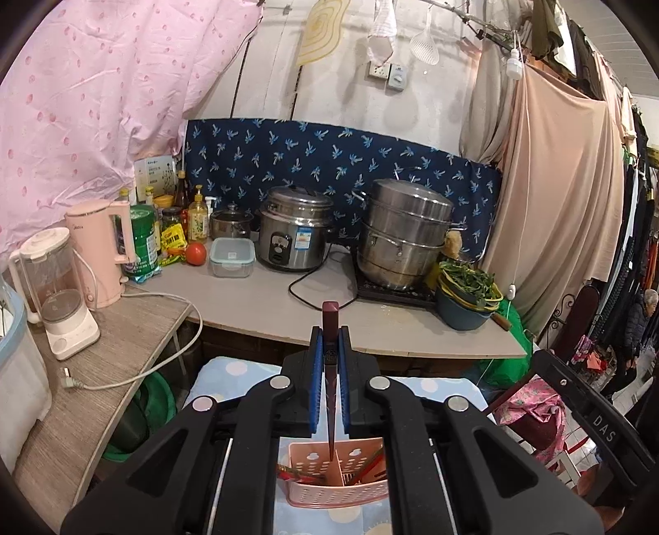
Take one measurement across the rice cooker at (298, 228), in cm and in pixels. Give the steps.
Physical size ≈ 23.7 cm
Endpoints: (261, 225), (330, 231)
Size in pixels = sqrt((330 - 261)^2 + (231 - 225)^2) = 69 px
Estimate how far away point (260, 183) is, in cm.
101.7
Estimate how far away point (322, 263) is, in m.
0.952
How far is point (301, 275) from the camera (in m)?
0.857
